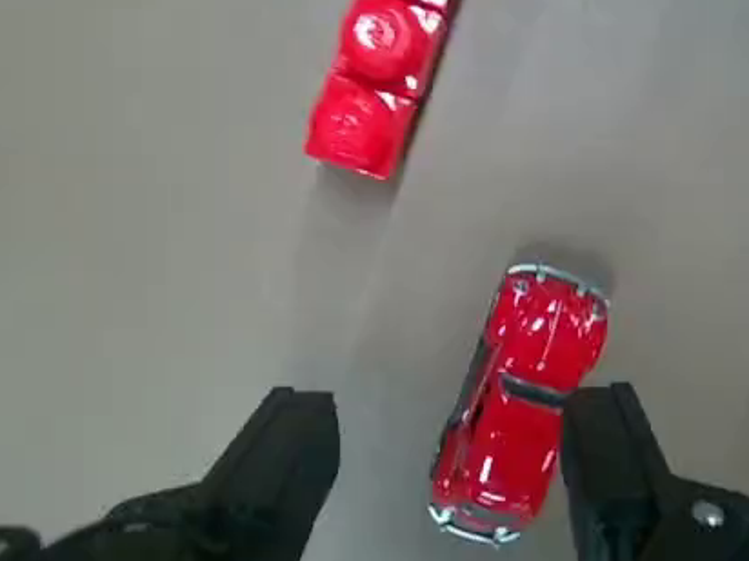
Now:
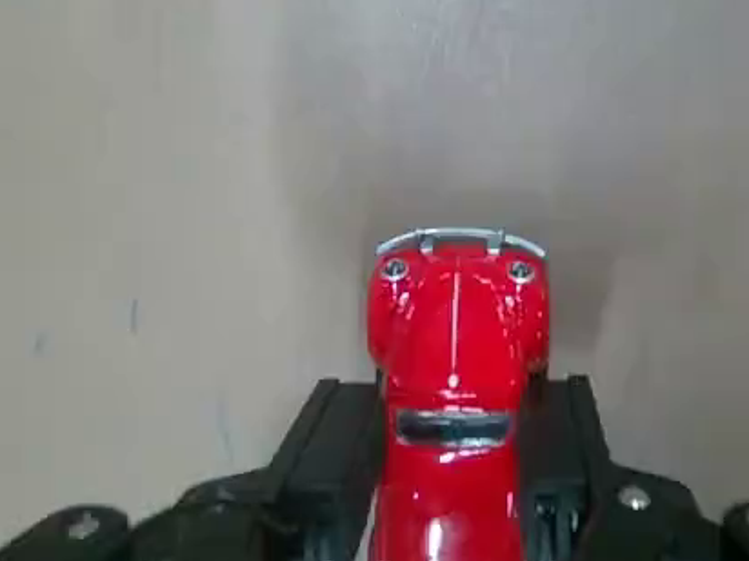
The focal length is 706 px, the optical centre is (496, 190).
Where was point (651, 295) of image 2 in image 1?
[544, 547]
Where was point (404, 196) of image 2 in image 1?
[427, 445]
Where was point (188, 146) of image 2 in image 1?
[312, 371]
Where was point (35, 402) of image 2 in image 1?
[157, 479]
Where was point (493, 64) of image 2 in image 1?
hidden
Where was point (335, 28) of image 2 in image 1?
[426, 340]
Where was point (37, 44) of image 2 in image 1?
[246, 281]
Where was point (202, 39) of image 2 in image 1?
[346, 316]
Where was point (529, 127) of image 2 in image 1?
hidden
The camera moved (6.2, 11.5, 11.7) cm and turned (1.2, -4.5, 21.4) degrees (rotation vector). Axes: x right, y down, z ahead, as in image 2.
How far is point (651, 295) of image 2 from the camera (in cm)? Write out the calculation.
In image 1: (544, 547)
Lens distortion: small
Without the rotation = (544, 547) rotated by (-1.2, 4.5, -21.4) degrees = (733, 517)
Disparity in y = 517 − 295 = 222 px
Pixels from centre = 517 − 190 = 327 px
Depth = (focal length × move down − pixels from centre × move ahead) / disparity = (706 × 11.5 − 327 × 11.7) / 222 = (8119 − 3825.9) / 222 = 4293.1 / 222 = 19.3 cm
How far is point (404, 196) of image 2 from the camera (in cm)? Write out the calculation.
In image 1: (427, 445)
Lens distortion: small
Without the rotation = (427, 445) rotated by (-1.2, 4.5, -21.4) degrees = (582, 459)
Disparity in y = 459 − 196 = 263 px
Pixels from centre = 459 − 190 = 269 px
Depth = (focal length × move down − pixels from centre × move ahead) / disparity = (706 × 11.5 − 269 × 11.7) / 263 = (8119 − 3147.3) / 263 = 4971.7 / 263 = 18.9 cm
